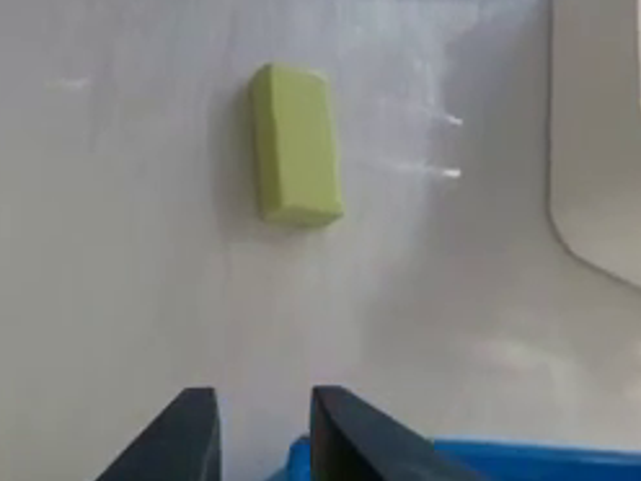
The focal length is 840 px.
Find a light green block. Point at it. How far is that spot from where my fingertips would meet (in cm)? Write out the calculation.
Where the fingertips would meet: at (284, 431), depth ≈ 10.9 cm
Light green block: at (301, 200), depth ≈ 31.1 cm
Ahead = object depth − fingertip depth = 31.1 − 10.9 = 20.2 cm
Right of the fingertips ≈ 2.6 cm
Down from the fingertips ≈ -5.1 cm
Total distance = √(ahead² + right² + down²) = √(20.2² + 2.6² + (-5.1)²) = 21.0 cm
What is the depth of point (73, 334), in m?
0.272
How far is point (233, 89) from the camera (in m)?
0.332
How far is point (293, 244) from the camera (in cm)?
32.2
